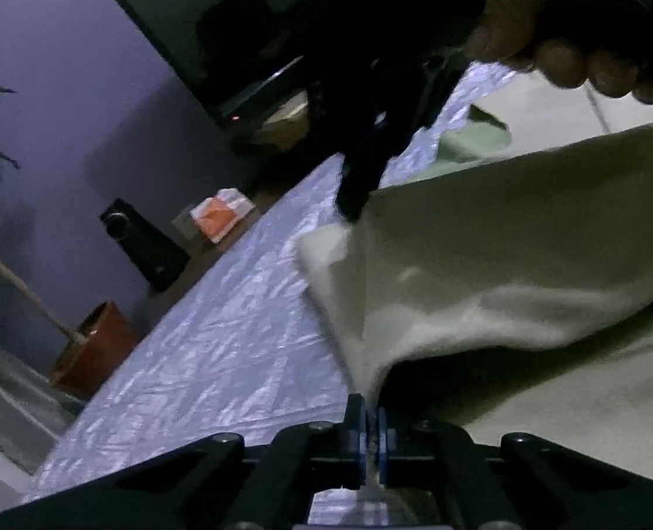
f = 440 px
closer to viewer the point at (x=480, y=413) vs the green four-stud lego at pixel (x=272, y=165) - No green four-stud lego visible
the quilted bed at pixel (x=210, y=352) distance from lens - 330 mm
